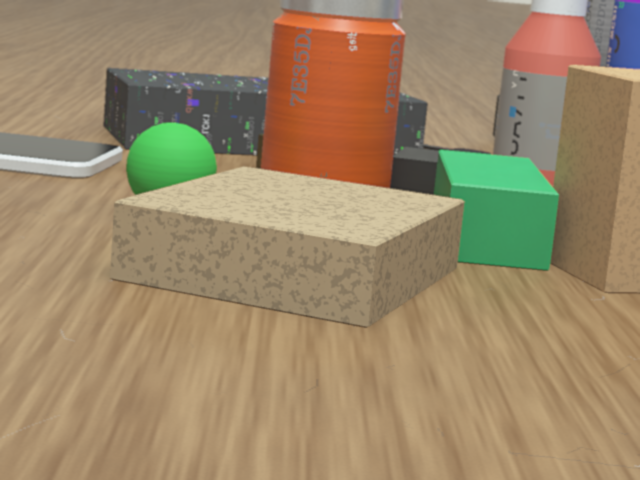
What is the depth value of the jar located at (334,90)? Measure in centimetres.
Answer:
Approx. 62.1 centimetres
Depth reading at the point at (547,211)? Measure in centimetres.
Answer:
Approx. 55.8 centimetres
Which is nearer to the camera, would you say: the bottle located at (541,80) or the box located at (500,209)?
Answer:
The box
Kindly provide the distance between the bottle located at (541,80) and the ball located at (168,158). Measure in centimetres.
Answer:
Approx. 24.0 centimetres
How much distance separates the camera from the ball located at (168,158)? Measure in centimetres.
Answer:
Approx. 58.8 centimetres
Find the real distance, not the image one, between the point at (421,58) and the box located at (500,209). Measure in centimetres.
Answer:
Approx. 119.5 centimetres
